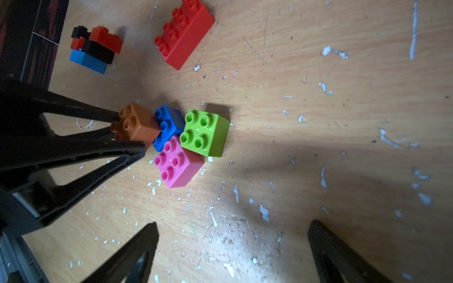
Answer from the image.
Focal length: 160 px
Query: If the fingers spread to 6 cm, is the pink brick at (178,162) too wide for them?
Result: No
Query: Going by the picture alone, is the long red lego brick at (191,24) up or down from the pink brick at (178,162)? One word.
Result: up
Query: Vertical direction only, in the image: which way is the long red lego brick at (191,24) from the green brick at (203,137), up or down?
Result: up
